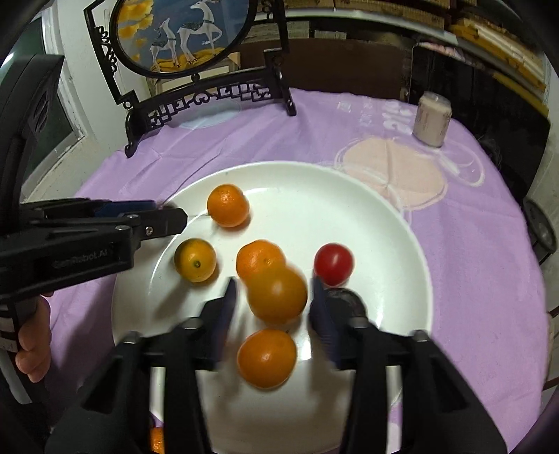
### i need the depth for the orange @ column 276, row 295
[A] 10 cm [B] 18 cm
A

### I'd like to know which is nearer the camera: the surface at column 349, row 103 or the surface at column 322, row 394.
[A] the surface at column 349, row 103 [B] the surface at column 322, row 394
B

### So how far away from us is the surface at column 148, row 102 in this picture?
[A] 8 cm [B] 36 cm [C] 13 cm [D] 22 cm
B

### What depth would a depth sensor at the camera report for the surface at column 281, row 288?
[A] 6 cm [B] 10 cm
B

